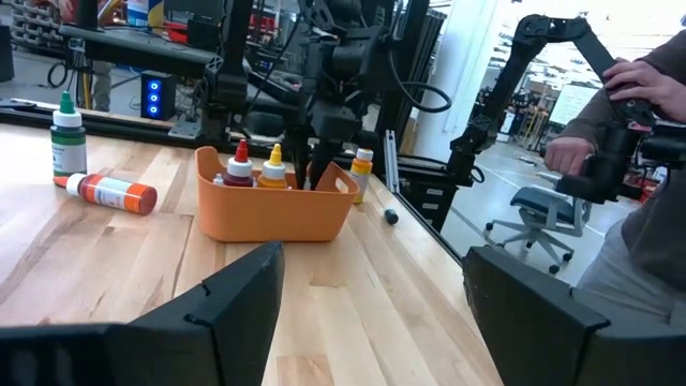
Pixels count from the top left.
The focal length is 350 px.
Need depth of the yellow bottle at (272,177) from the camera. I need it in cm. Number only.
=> 44.6
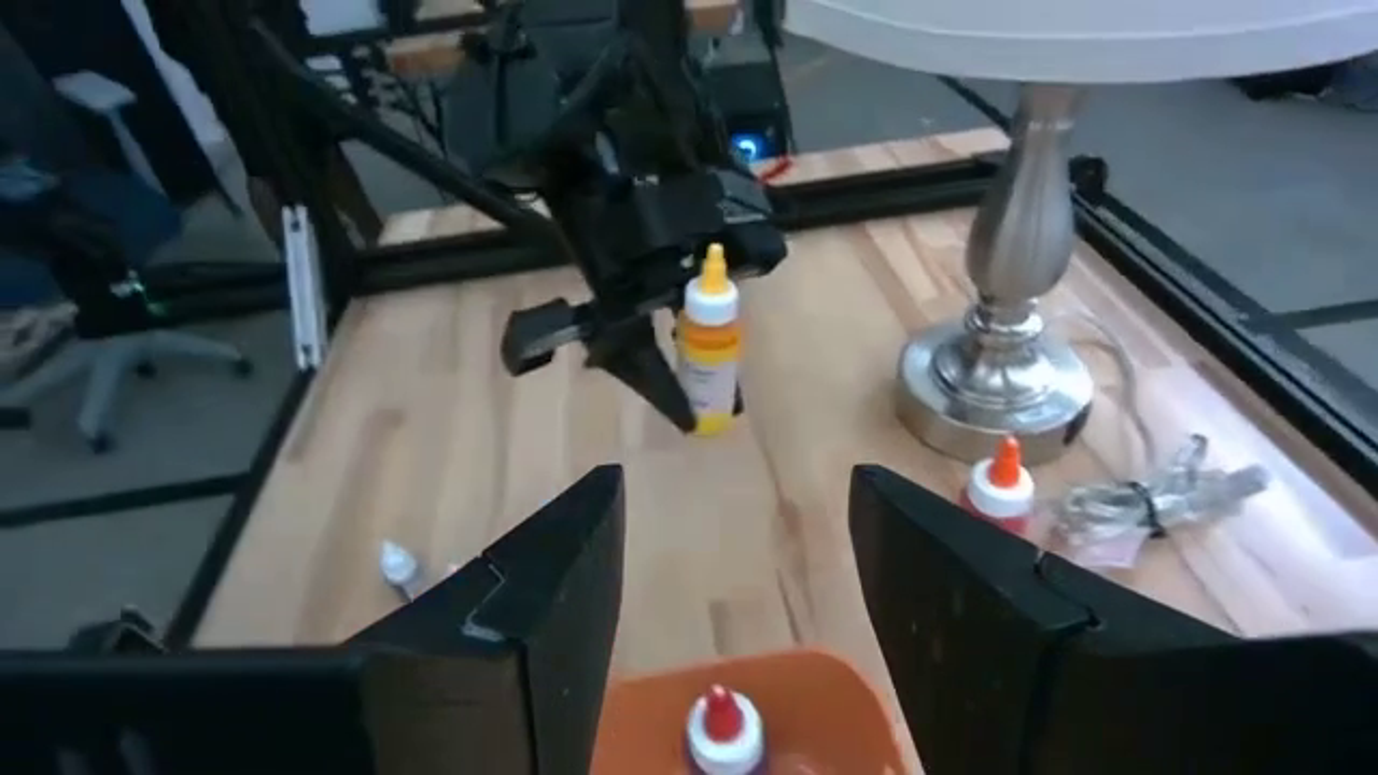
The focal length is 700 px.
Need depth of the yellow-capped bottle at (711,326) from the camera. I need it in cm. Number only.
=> 36.6
